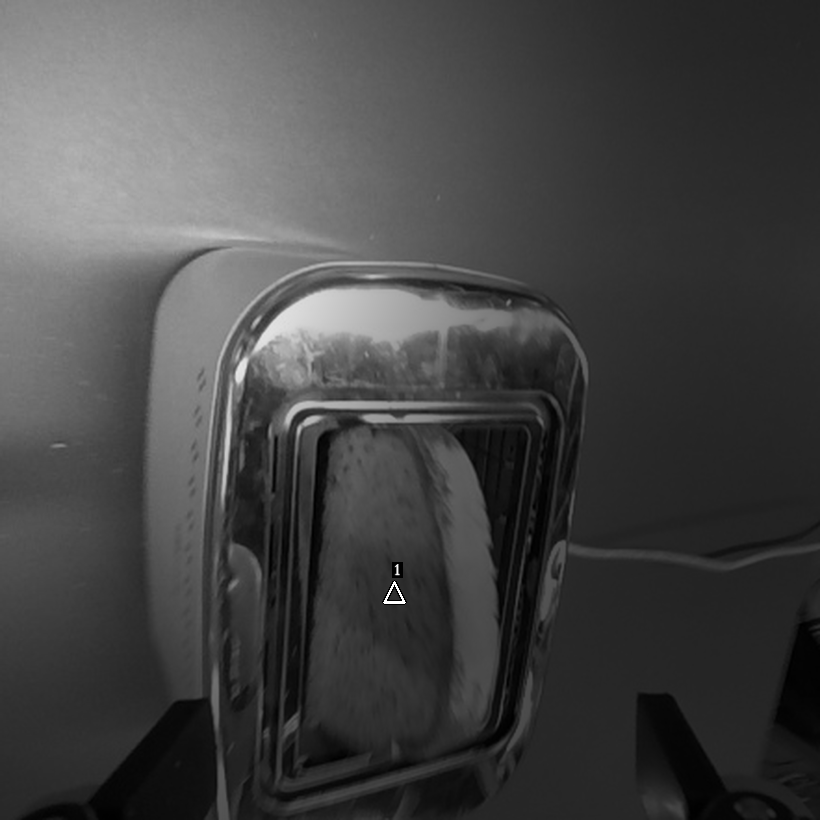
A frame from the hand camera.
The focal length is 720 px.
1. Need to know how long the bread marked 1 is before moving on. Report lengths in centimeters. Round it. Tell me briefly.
Approximately 12 cm.
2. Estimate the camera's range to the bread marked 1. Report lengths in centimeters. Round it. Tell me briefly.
Roughly 25 cm from the viewpoint.
